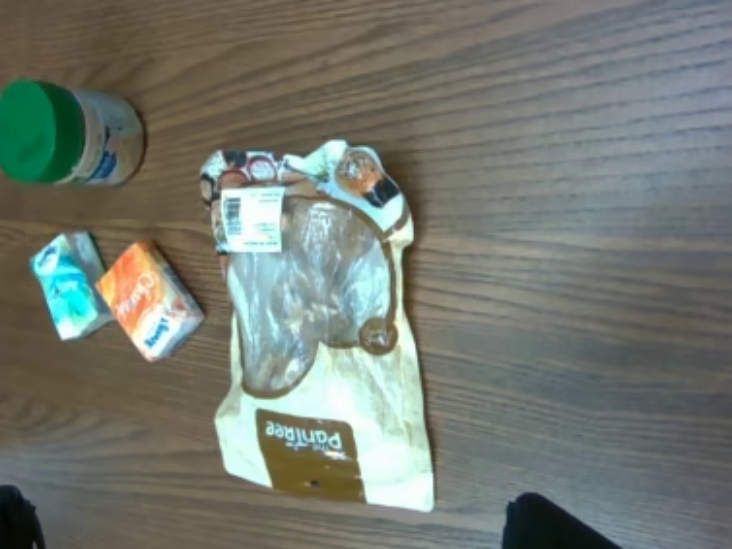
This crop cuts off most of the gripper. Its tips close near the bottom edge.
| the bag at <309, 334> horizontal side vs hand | right |
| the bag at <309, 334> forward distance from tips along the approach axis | 0.265 metres |
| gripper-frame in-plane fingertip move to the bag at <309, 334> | right: 0.014 metres / down: 0.110 metres |
